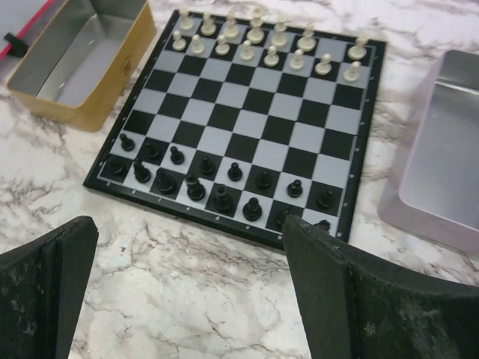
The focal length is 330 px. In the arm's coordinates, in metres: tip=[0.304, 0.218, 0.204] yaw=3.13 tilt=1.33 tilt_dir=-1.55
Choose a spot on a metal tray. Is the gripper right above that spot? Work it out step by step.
Metal tray: pixel (447, 201)
Spot straight below the gripper: (218, 286)
Gap right in the image ≈ 0.232 m
Gap up in the image ≈ 0.076 m
Image right, in the arm's axes = (cos(yaw), sin(yaw)) = (cos(3.13), sin(3.13)) = (-1.000, 0.012)
Image up, in the arm's axes = (-sin(yaw), cos(yaw)) = (-0.012, -1.000)
Move = gap right × image right + gap up × image up = 0.232 × (-1.000, 0.012) + 0.076 × (-0.012, -1.000) = (-0.233, -0.073) m
New position = tip + move = (0.304, 0.218) + (-0.233, -0.073) = (0.071, 0.145) m
Distance to move = √((-0.233)² + (-0.073)²) = 0.244 m
Lined up (within 0.02 m)? 0.244 ≥ 0.02, so no
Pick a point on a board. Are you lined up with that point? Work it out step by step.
Board: pixel (275, 119)
Spot straight below the gripper: (218, 286)
Gap right in the image ≈ 0.071 m
Gap up in the image ≈ 0.176 m
Image right, in the arm's axes = (cos(yaw), sin(yaw)) = (cos(3.13), sin(3.13)) = (-1.000, 0.012)
Image up, in the arm's axes = (-sin(yaw), cos(yaw)) = (-0.012, -1.000)
Move = gap right × image right + gap up × image up = 0.071 × (-1.000, 0.012) + 0.176 × (-0.012, -1.000) = (-0.073, -0.175) m
New position = tip + move = (0.304, 0.218) + (-0.073, -0.175) = (0.231, 0.043) m
Distance to move = √((-0.073)² + (-0.175)²) = 0.190 m
Lined up (within 0.02 m)? 0.190 ≥ 0.02, so no
